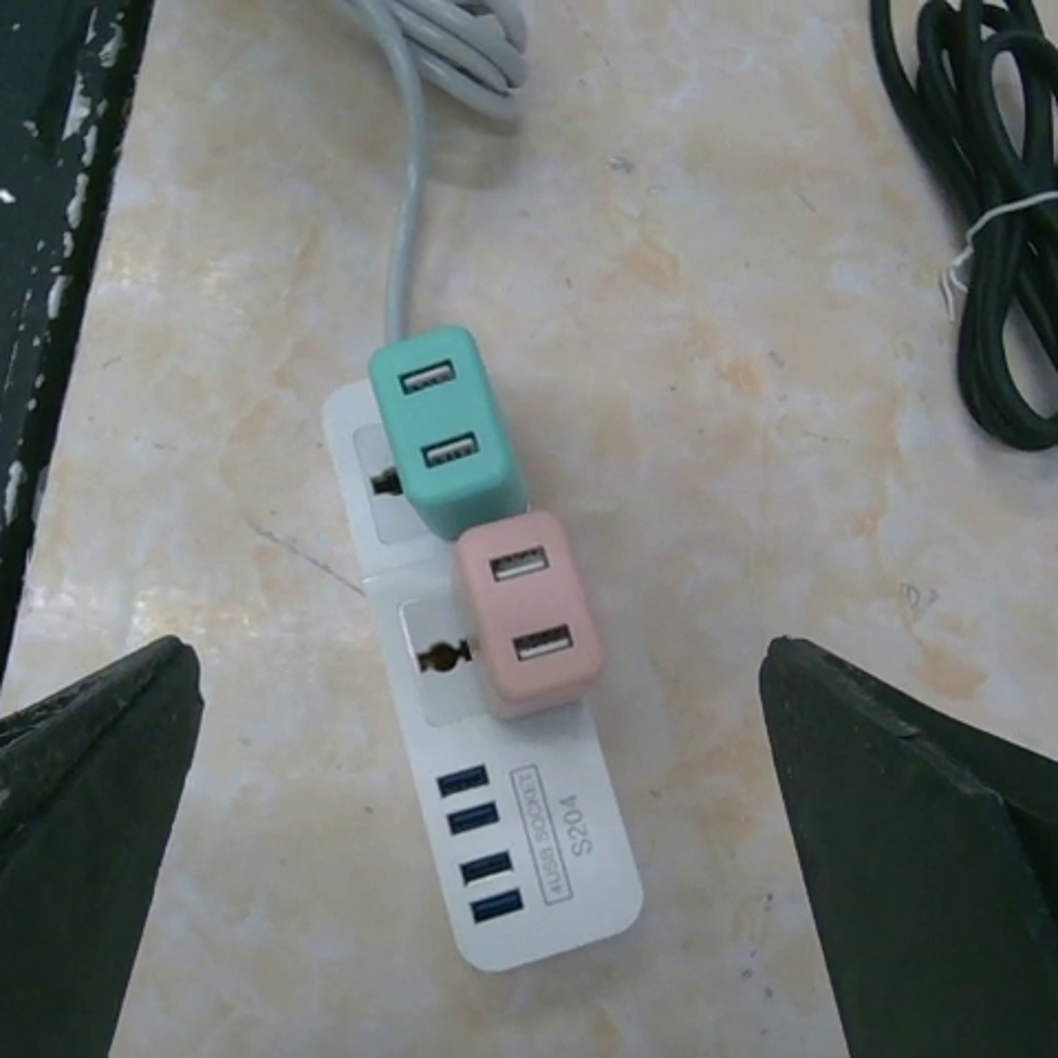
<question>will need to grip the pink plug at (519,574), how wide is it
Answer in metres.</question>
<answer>0.025 m</answer>
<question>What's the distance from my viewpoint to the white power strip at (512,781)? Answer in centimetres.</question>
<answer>24.0 cm</answer>
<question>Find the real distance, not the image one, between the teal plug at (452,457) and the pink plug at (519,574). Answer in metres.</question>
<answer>0.031 m</answer>
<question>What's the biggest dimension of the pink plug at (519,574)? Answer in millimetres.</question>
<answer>42 mm</answer>
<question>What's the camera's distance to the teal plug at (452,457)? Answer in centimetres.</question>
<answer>21.5 cm</answer>
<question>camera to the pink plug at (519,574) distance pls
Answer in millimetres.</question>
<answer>209 mm</answer>
